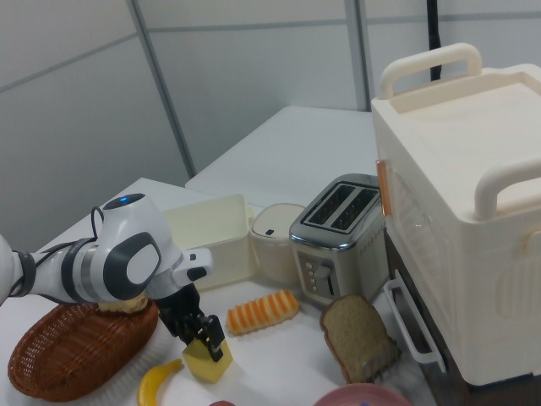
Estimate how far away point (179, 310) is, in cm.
89.5
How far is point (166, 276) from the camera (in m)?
0.86
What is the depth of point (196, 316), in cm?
91.6
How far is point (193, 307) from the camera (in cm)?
90.7
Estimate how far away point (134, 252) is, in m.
0.77
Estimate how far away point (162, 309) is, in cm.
89.8
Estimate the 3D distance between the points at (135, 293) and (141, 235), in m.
0.09
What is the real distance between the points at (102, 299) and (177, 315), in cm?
15.9
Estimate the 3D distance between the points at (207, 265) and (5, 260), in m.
0.35
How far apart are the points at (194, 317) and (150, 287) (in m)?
0.10
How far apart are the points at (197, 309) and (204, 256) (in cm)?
10.0
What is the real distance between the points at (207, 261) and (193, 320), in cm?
11.5
